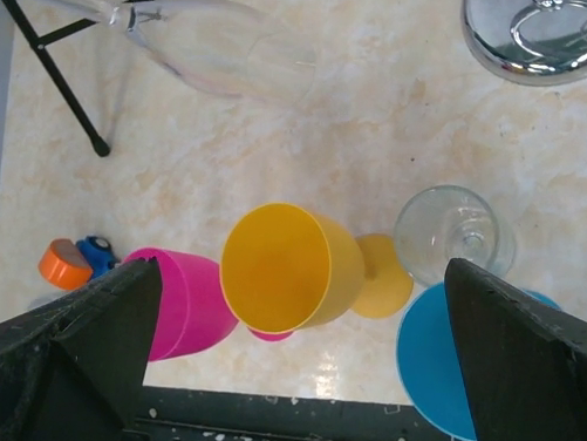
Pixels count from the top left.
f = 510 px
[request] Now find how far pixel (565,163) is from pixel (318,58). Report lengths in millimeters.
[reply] Approx. 262 millimeters
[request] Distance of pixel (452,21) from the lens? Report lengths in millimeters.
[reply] Approx. 451 millimeters
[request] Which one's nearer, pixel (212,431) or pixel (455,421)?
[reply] Pixel (455,421)
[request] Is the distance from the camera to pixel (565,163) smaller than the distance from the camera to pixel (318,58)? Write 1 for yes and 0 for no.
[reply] 1
